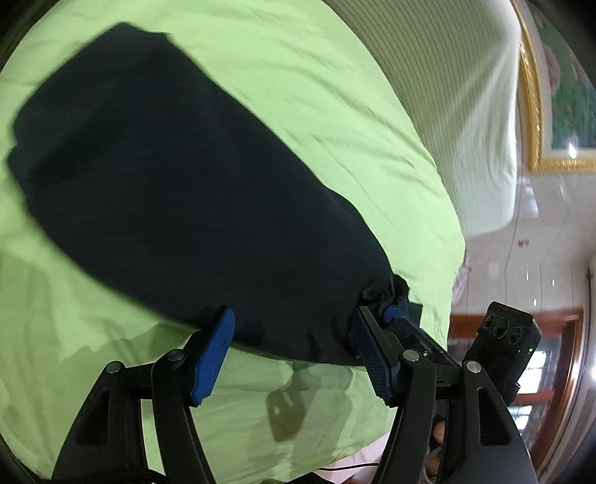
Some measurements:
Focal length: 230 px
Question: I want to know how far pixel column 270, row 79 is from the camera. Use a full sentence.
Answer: The distance between the lens and pixel column 270, row 79 is 192 millimeters.

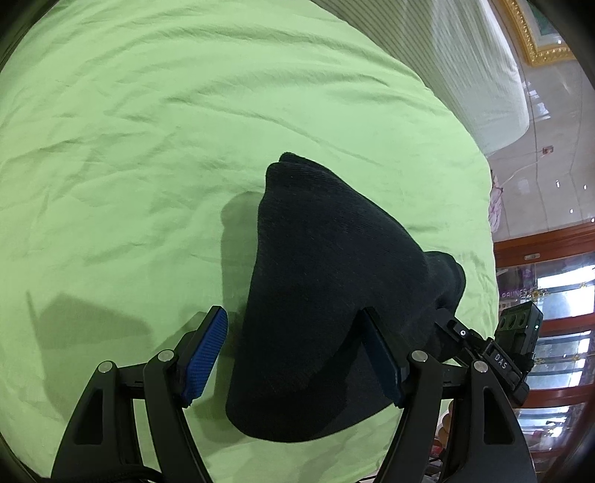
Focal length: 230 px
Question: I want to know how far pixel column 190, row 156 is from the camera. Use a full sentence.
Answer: The distance between the lens and pixel column 190, row 156 is 139 millimeters.

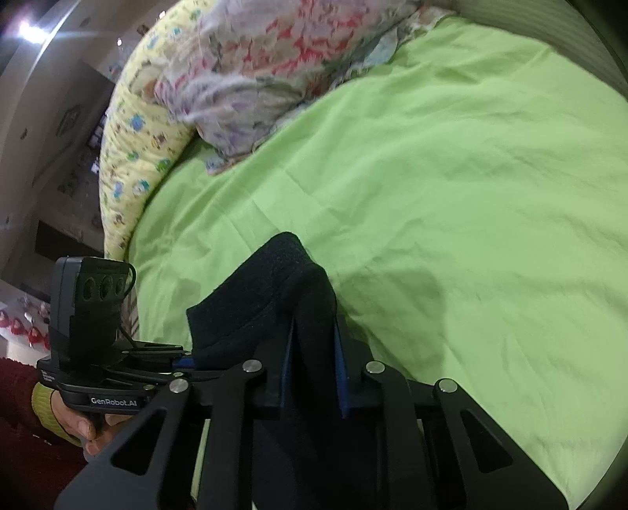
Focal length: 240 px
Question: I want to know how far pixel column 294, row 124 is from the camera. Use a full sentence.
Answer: The distance between the lens and pixel column 294, row 124 is 225 millimeters.

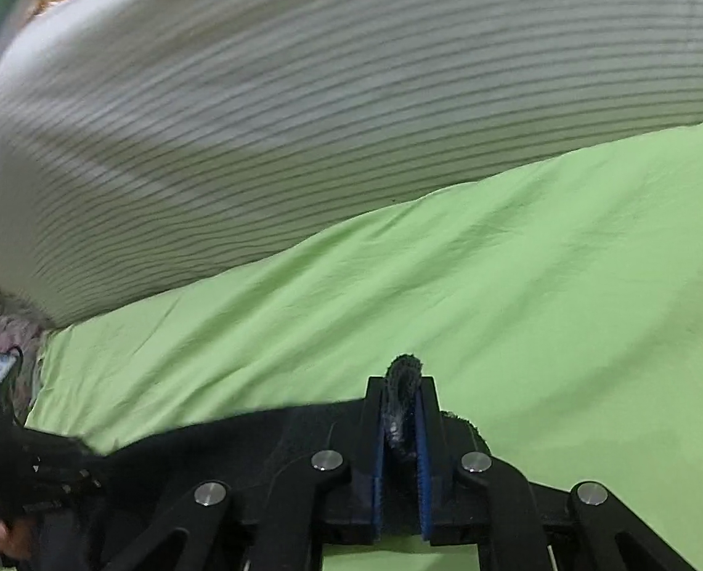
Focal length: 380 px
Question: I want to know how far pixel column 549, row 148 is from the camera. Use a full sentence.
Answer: The distance between the lens and pixel column 549, row 148 is 232 millimeters.

